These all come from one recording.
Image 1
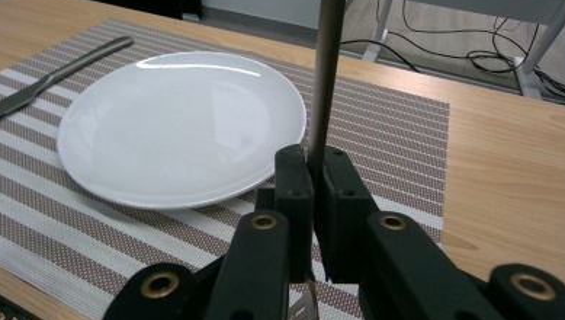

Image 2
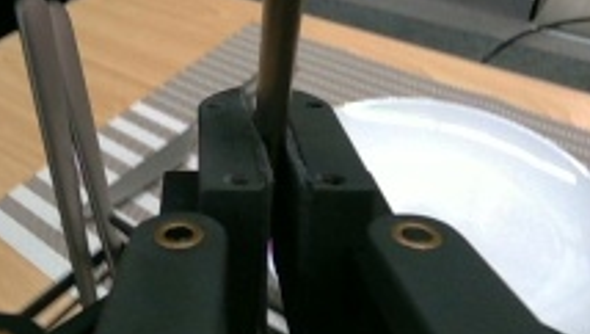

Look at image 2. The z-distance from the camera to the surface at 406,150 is forty-one centimetres.
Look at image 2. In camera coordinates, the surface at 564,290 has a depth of thirty-three centimetres.
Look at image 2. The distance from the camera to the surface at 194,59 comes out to fifty centimetres.
